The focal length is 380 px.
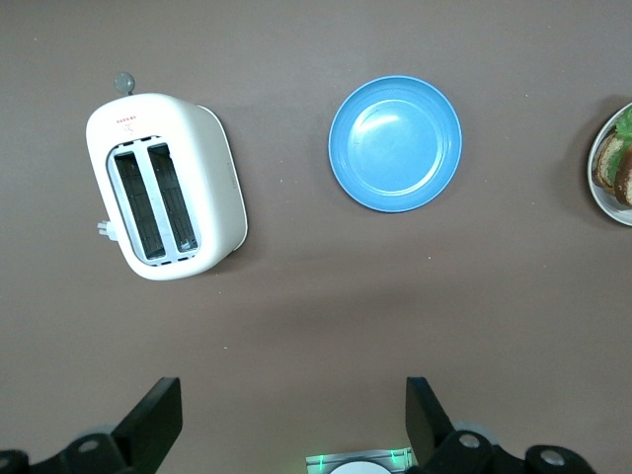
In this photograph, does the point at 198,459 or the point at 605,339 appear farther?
the point at 198,459

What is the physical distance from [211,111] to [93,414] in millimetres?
586

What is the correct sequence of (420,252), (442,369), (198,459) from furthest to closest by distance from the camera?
(198,459)
(442,369)
(420,252)

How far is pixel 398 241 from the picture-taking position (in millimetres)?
622

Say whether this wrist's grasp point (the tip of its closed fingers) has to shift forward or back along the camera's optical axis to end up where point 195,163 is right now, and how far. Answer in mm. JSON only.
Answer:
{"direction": "forward", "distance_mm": 282}

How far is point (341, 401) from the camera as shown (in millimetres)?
682

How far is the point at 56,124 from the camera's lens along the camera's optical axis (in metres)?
0.59

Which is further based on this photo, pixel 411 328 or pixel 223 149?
pixel 411 328

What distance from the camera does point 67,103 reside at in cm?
58.7

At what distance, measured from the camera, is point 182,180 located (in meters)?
0.45

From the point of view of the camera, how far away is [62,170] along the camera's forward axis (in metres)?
0.61

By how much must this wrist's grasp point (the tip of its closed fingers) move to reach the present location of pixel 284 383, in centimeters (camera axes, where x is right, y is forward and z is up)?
(-5.1, 51.3, -19.0)

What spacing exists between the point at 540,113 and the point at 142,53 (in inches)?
23.99

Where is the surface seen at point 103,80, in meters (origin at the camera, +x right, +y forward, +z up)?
(-0.330, 0.580, 0.246)

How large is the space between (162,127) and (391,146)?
32.7 cm

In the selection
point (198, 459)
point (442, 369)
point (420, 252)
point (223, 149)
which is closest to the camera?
point (223, 149)

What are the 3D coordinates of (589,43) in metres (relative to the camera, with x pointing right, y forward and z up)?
(0.396, 0.557, 0.290)

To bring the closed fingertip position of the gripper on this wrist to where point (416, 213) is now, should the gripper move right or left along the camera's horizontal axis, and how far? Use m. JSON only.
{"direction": "right", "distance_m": 0.165}

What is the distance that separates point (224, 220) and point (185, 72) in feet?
0.85

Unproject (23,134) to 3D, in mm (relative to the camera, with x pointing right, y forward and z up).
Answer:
(-467, 598, 168)

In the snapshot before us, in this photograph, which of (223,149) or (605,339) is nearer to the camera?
(223,149)

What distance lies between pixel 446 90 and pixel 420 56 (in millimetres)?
64

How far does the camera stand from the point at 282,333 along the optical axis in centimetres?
65.7

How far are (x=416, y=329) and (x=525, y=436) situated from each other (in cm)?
29.8

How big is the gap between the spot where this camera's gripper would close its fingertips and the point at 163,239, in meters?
0.35

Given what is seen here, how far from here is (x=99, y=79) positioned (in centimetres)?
57.9

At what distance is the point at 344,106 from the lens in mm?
560
